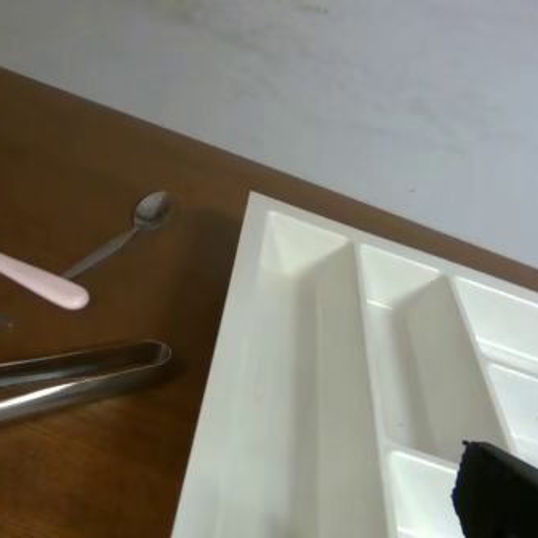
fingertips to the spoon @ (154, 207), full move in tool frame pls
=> left 5 centimetres; down 7 centimetres; forward 38 centimetres
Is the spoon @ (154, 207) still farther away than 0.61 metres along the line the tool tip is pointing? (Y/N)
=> N
